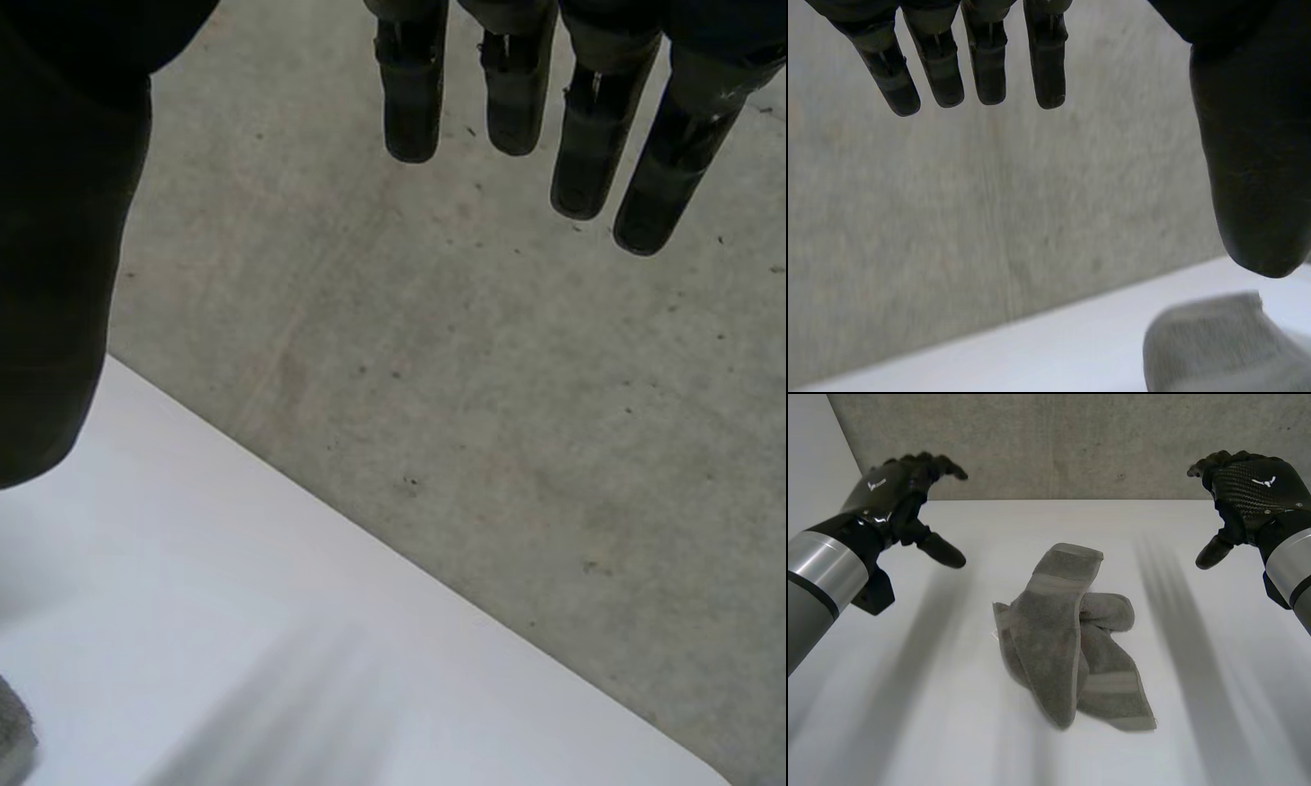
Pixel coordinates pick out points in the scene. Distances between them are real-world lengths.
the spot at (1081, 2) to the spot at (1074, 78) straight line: 169 mm
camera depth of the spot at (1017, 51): 715 mm
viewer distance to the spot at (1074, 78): 768 mm
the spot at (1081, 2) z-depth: 774 mm
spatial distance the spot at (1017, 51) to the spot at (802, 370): 685 mm
